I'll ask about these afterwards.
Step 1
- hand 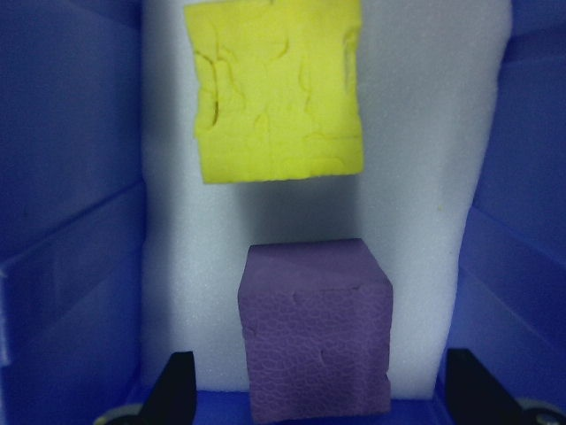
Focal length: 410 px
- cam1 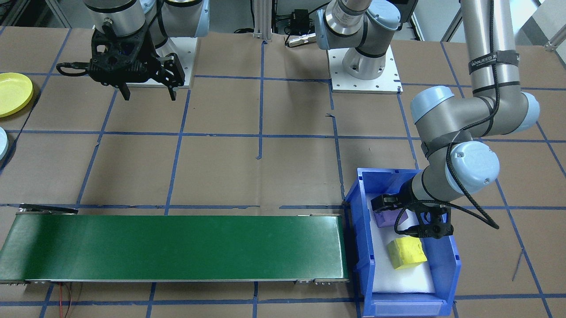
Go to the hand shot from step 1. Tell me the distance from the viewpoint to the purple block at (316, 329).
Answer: 16.3 centimetres
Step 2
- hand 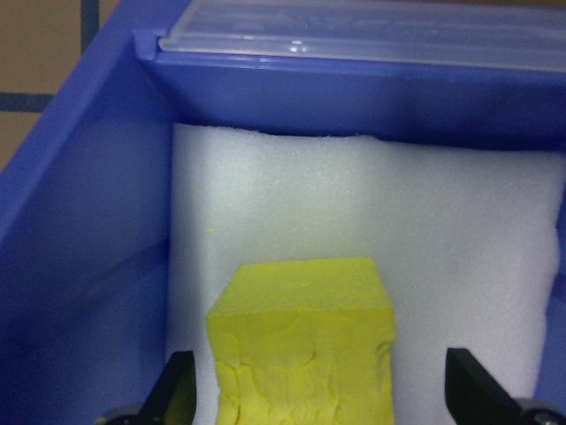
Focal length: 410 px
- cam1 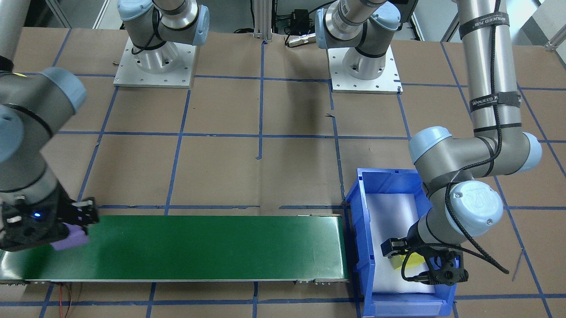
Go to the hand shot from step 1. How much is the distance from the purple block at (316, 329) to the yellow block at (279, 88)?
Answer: 9.3 centimetres
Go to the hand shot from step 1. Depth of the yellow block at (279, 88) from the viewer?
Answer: 14.2 centimetres
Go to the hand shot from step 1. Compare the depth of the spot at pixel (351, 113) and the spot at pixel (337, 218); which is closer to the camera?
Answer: the spot at pixel (351, 113)
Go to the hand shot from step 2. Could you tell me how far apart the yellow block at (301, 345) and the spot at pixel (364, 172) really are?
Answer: 8.2 centimetres
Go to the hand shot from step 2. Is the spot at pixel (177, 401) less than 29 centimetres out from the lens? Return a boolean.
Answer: true
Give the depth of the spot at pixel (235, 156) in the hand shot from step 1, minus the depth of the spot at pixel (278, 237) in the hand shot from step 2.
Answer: -3.4 centimetres
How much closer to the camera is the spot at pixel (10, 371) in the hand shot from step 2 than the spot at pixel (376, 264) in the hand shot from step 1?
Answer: 7.4 centimetres
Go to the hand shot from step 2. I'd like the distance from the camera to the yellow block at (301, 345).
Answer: 13.1 centimetres
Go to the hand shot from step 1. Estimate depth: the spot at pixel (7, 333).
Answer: 11.6 centimetres
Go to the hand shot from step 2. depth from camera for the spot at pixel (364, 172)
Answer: 17.8 centimetres
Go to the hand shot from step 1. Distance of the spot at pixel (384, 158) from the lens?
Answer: 20.3 centimetres
